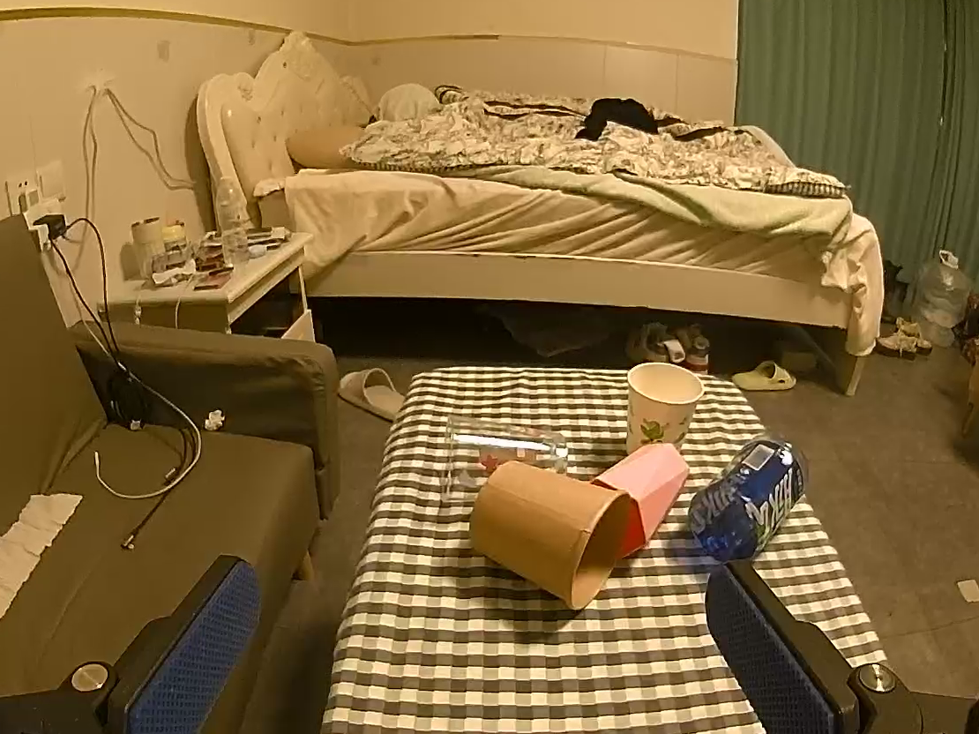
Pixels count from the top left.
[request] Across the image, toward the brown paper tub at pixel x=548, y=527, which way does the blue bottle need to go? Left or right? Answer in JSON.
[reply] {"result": "left"}
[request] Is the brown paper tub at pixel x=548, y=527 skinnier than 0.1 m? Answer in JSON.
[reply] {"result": true}
